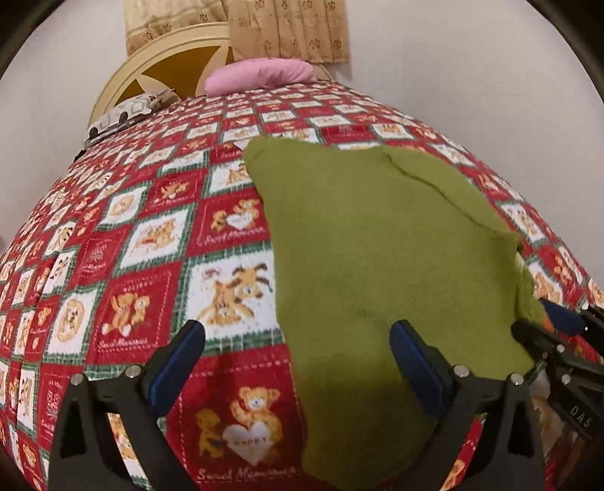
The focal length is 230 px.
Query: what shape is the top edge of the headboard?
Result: a rounded arch
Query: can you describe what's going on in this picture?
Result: a green piece of clothing is lying on a bed with a red and white teddy bear bedspread. there are pillows at the far end near the headboard, with patterned curtains hanging behind it. black gripper fingers with dark blue pads reach in from the bottom of the view.
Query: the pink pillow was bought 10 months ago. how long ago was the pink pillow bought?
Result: 10 months ago
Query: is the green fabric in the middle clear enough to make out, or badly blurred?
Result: clear enough to make out
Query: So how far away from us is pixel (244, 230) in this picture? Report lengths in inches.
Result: 7.7 inches.
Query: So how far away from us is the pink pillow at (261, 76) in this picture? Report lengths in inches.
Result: 32.0 inches.
